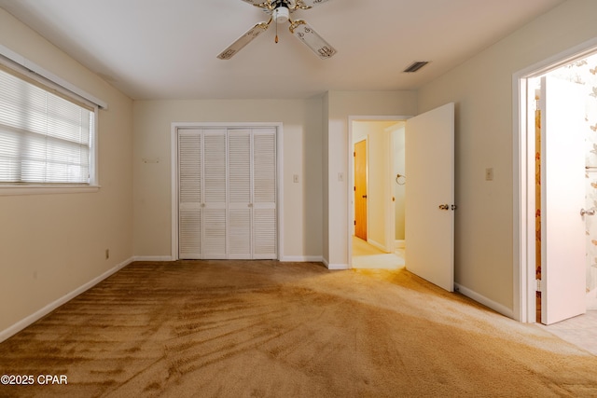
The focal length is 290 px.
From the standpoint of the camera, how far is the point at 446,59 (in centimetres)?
297

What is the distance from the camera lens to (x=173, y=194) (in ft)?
14.1

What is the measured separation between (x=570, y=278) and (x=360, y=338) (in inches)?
74.4

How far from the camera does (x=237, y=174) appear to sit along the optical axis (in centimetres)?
441

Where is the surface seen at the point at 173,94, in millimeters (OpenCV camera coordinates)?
(-1750, -1468, 4062)

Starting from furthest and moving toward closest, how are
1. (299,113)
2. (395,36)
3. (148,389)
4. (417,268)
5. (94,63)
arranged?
(299,113) → (417,268) → (94,63) → (395,36) → (148,389)

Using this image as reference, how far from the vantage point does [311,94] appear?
4102 mm

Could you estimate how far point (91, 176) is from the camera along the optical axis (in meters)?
3.31

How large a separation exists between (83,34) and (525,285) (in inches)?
168

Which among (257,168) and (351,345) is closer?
(351,345)

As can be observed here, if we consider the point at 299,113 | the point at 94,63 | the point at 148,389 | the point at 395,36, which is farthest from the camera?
the point at 299,113

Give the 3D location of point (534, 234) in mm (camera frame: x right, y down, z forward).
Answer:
(1976, 296, 2416)

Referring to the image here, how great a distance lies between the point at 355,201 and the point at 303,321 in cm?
466

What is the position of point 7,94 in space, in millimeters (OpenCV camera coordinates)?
(-2199, -791, 2188)

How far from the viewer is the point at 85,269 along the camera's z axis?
10.3 feet

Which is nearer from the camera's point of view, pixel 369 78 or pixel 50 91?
pixel 50 91

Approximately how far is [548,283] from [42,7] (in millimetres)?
4395

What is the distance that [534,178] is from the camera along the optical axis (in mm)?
2432

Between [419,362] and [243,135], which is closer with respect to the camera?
[419,362]

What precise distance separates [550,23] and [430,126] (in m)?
1.33

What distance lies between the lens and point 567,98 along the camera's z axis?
7.88 feet

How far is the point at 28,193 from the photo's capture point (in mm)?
2330

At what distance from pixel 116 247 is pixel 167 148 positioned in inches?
61.0
